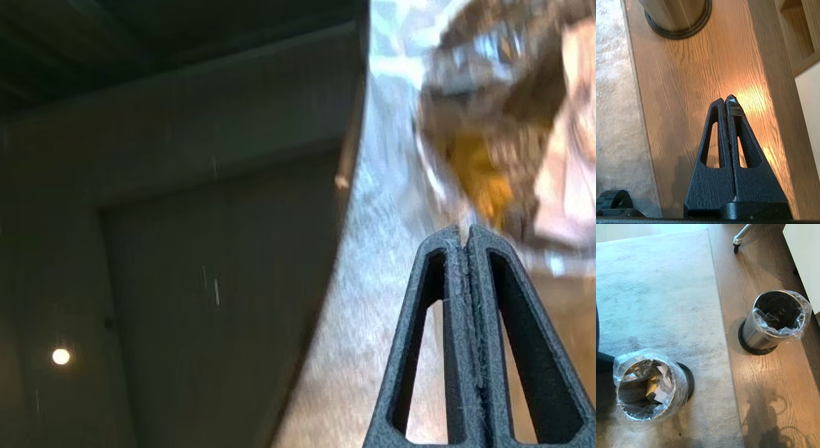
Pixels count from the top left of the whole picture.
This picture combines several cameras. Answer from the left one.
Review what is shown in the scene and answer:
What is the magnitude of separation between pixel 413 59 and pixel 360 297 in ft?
1.102

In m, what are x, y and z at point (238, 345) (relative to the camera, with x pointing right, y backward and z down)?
(-0.023, -0.261, 0.049)

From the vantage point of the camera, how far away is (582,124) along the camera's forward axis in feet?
1.490

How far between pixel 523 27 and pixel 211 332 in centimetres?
26.8

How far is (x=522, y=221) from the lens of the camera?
1.594 ft

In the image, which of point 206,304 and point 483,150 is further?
point 483,150

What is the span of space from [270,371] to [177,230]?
0.070 m

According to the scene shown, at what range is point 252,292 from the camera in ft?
0.875

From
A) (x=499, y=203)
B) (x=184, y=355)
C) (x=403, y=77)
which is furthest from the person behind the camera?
(x=499, y=203)

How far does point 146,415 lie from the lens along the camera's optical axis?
10.37 inches

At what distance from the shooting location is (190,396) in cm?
26.0

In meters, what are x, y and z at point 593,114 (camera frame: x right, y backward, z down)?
(0.215, -0.446, -0.081)

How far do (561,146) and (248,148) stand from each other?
0.294 meters

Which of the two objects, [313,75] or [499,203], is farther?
[499,203]

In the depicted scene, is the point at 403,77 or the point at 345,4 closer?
the point at 345,4

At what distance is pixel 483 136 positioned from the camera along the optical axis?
0.537 meters

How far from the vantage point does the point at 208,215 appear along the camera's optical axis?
275 mm

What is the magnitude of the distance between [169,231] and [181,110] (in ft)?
0.173

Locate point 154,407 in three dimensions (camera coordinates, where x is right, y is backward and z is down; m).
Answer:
(-0.057, -0.263, 0.074)

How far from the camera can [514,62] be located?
1.258 feet

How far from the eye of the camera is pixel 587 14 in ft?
1.323

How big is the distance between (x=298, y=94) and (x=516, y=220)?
279mm

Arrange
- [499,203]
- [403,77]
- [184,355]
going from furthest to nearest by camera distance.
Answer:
1. [499,203]
2. [403,77]
3. [184,355]
